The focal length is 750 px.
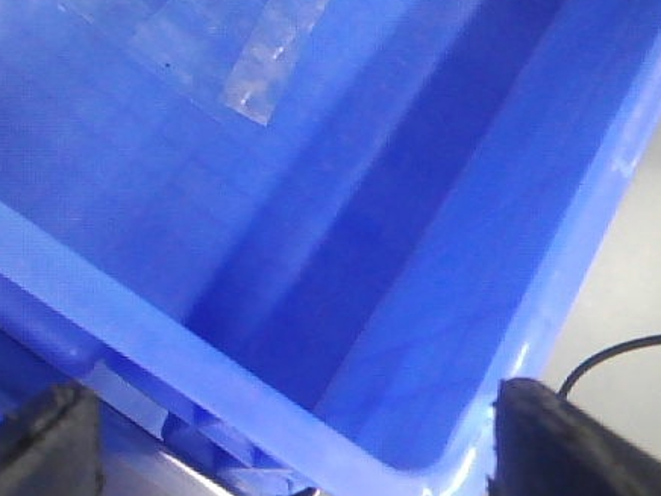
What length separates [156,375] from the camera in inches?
7.98

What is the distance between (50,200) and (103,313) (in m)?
0.195

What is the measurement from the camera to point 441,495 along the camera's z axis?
21.5 centimetres

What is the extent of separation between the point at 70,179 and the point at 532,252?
24.0 centimetres

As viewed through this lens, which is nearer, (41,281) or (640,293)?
(41,281)

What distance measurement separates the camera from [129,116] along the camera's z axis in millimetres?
405

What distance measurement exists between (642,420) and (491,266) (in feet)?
3.088

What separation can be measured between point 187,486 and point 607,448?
278 mm

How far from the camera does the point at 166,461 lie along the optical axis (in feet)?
1.121

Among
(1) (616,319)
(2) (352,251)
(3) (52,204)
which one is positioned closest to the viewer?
(3) (52,204)

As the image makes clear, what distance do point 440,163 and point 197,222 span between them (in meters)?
0.151

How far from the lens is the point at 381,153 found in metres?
0.443

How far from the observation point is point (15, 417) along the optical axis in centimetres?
9.9

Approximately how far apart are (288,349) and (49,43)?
211 millimetres

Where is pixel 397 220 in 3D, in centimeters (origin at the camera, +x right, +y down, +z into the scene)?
(3.8, -1.6, 43.0)

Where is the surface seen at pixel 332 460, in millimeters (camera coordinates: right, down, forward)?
(1, 60, 210)

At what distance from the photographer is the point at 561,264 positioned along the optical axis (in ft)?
0.826

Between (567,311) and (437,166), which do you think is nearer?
(567,311)

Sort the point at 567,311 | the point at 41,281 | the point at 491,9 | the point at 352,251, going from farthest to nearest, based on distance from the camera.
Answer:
the point at 491,9 → the point at 352,251 → the point at 567,311 → the point at 41,281

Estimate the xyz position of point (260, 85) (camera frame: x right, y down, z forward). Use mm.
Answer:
(-41, -94, 435)

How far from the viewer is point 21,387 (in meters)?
0.283

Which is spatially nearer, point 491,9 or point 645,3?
point 645,3

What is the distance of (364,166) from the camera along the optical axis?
43.7 cm
